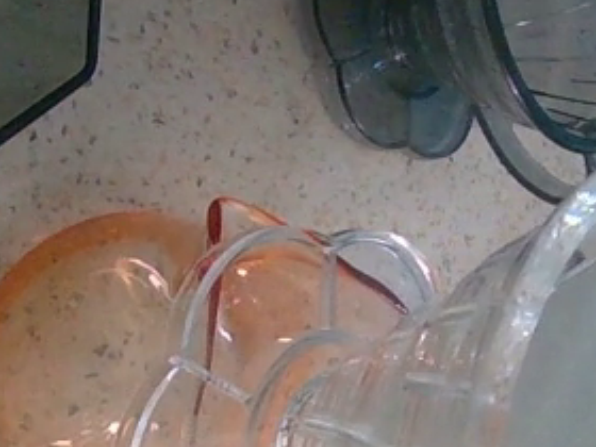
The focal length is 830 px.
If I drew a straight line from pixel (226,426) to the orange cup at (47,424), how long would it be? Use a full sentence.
Going straight from pixel (226,426) to the orange cup at (47,424) covers 8.9 cm.
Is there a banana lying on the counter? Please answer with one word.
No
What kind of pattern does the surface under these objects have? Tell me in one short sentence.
The pale surface is covered with small, darker speckles.
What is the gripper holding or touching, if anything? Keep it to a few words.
Can't tell; no gripper fingers visible
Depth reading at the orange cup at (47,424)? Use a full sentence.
Along the camera's viewing axis, the orange cup at (47,424) is 22.5 cm out.
